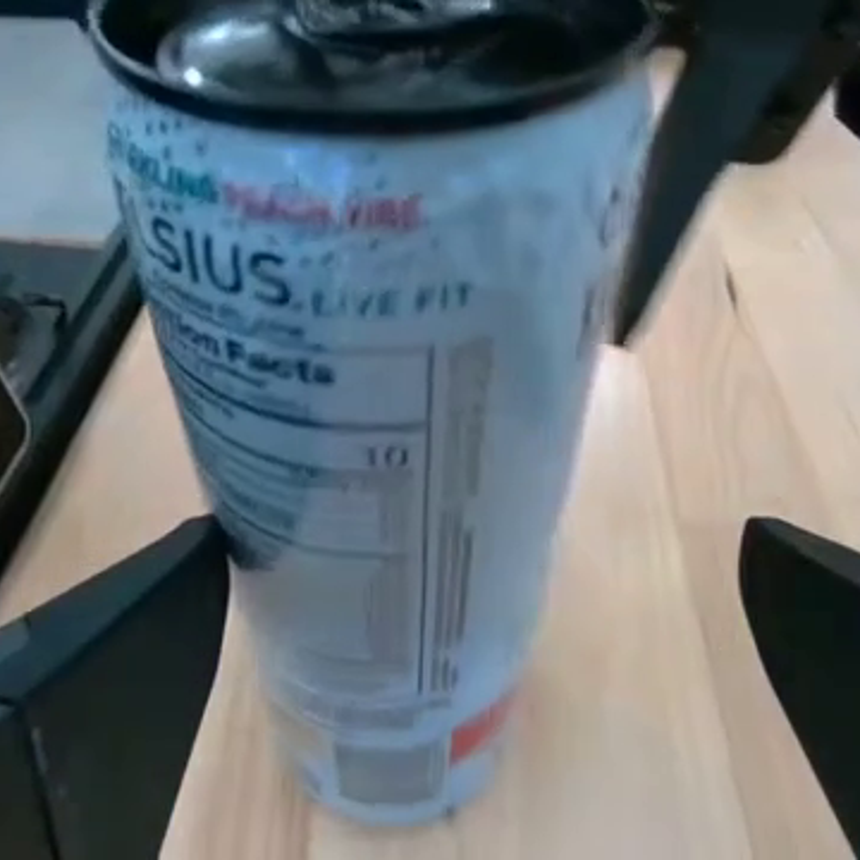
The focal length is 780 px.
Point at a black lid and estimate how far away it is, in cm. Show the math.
Position in the image: (347, 58)
Edges: (113, 66), (624, 66)
Apparent size = 624 − 113 = 511 px
True size ≈ 4.4 cm
Distance = focal length × true size / apparent size = 780 × 4.4 / 511 = 6.7 cm
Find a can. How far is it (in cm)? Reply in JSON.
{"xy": [378, 194], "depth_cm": 6.3}
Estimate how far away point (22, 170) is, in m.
1.809
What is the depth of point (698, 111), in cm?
13.6
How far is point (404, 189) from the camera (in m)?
0.063
